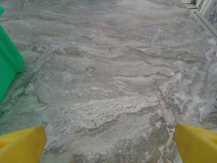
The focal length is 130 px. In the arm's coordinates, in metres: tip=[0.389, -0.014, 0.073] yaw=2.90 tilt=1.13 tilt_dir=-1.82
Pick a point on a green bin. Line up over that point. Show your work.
Green bin: at (8, 64)
Going straight down, the gripper lands at: (110, 150)
Offset right in the image ≈ -0.134 m
Offset up in the image ≈ 0.098 m
Image right, in the arm's axes = (cos(yaw), sin(yaw)) = (cos(2.90), sin(2.90)) = (-0.971, 0.239)
Image up, in the arm's axes = (-sin(yaw), cos(yaw)) = (-0.239, -0.971)
Move = offset right * image right + offset up * image up = -0.134 * (-0.971, 0.239) + 0.098 * (-0.239, -0.971) = (0.107, -0.127) m
New position = tip + move = (0.389, -0.014) + (0.107, -0.127) = (0.496, -0.141) m
Distance to move = sqrt(0.107^2 + (-0.127)^2) = 0.166 m
Lined up already (within 0.02 m)? 0.166 >= 0.02, so no
